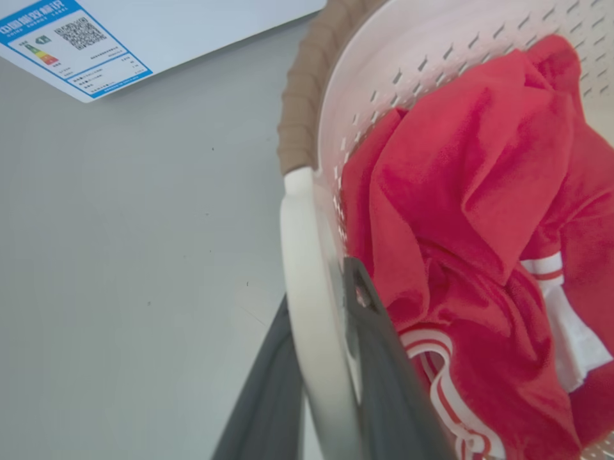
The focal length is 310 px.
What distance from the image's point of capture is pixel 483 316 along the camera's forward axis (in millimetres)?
139

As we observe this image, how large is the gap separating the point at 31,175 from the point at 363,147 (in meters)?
0.248

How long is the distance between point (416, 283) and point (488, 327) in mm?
45

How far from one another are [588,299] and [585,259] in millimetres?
20

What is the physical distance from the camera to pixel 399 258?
13.8 cm

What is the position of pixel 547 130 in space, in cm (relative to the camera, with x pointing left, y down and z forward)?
(-11.2, -4.7, 13.6)

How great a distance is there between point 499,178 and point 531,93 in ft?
0.145

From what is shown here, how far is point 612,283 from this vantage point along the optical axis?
0.131 meters

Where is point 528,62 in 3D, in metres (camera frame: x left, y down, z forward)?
(-0.110, -0.084, 0.146)

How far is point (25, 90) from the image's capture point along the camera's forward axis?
24.7 cm

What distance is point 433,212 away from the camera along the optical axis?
0.149m

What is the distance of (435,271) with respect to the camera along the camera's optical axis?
0.152 meters

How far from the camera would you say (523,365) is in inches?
5.22

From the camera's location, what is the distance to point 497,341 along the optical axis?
13.9 cm
